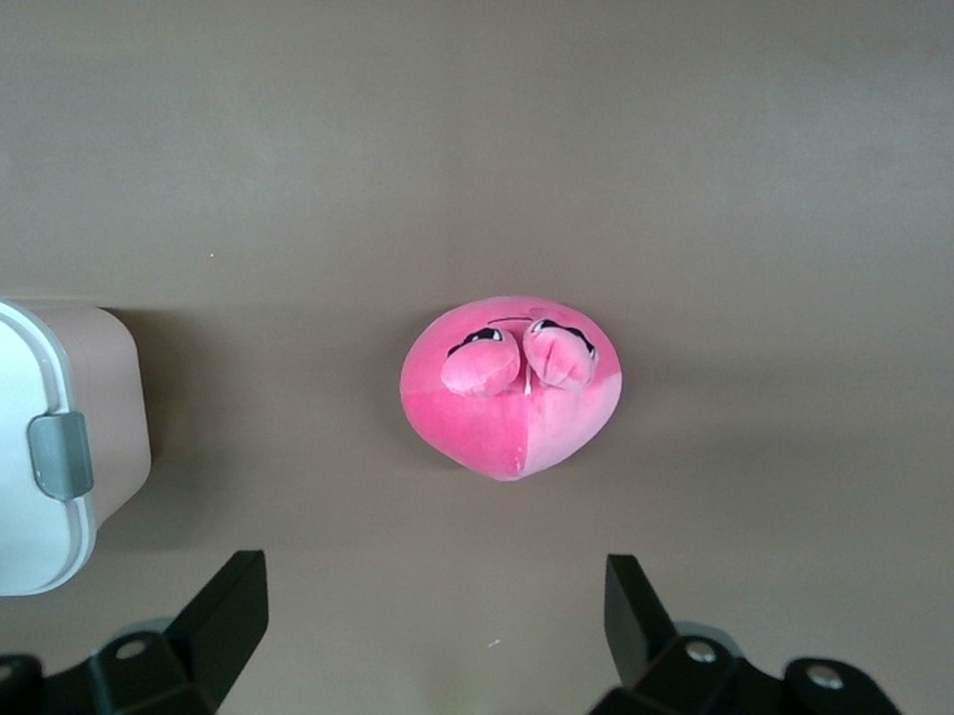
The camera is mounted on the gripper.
- Viewed in portrait after a clockwise quarter-turn, does the lid at (48, 525) lie toward the top or bottom? Format: JSON
- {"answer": "top"}
- After mirroring the image left-to-right, on which side of the gripper, right or left, would the lid at (48, 525) sit? Format: JSON
- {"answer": "right"}
